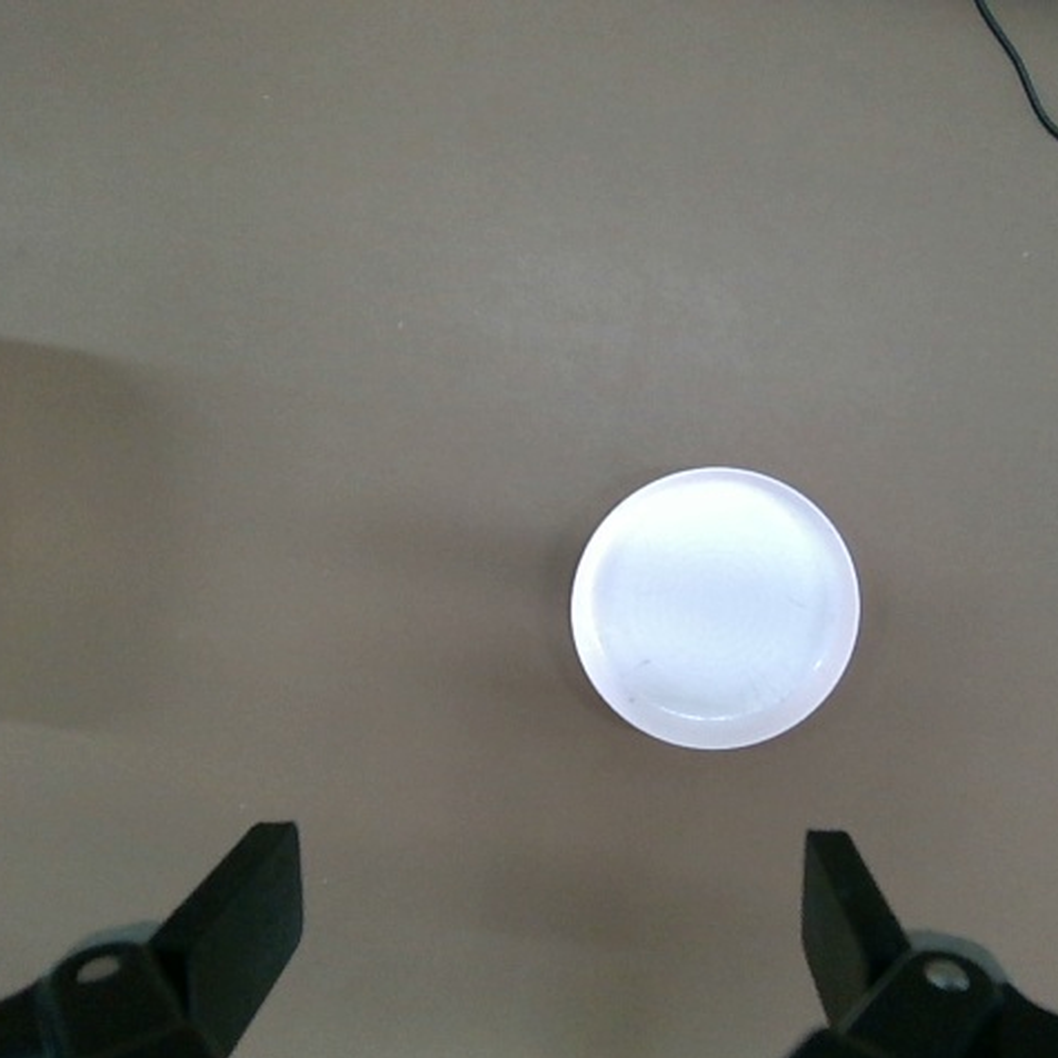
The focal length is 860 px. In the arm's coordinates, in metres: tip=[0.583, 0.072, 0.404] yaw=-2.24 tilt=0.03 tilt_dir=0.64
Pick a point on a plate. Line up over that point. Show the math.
Plate: pixel (716, 583)
Spot straight below the gripper: (614, 562)
Error right in the image ≈ 0.067 m
Error up in the image ≈ -0.015 m
Image right, in the arm's axes = (cos(yaw), sin(yaw)) = (cos(-2.24), sin(-2.24)) = (-0.620, -0.784)
Image up, in the arm's axes = (-sin(yaw), cos(yaw)) = (0.784, -0.620)
Move = error right × image right + error up × image up = 0.067 × (-0.620, -0.784) + (-0.015) × (0.784, -0.620) = (-0.053, -0.043) m
New position = tip + move = (0.583, 0.072) + (-0.053, -0.043) = (0.530, 0.029) m
Distance to move = √((-0.053)² + (-0.043)²) = 0.068 m
Lined up already (within 0.02 m)? 0.068 ≥ 0.02, so no
